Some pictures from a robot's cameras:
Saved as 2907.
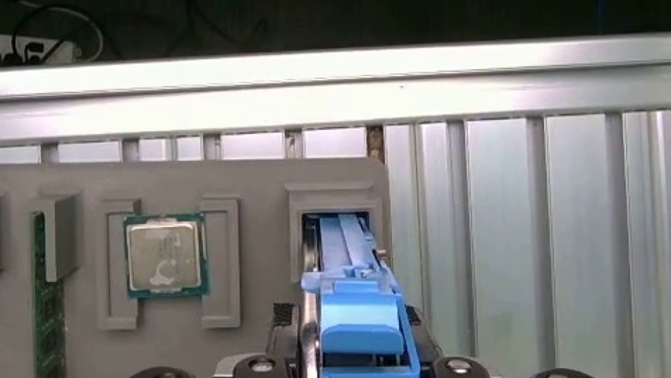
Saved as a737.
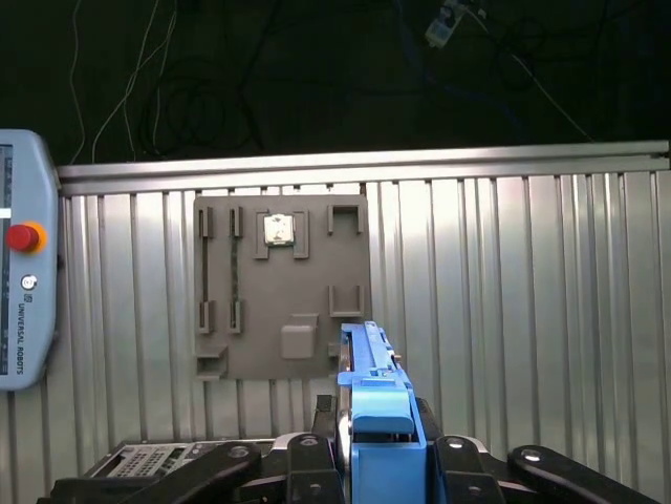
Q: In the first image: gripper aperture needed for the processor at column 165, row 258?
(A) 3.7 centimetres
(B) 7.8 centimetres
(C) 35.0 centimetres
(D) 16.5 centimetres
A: A
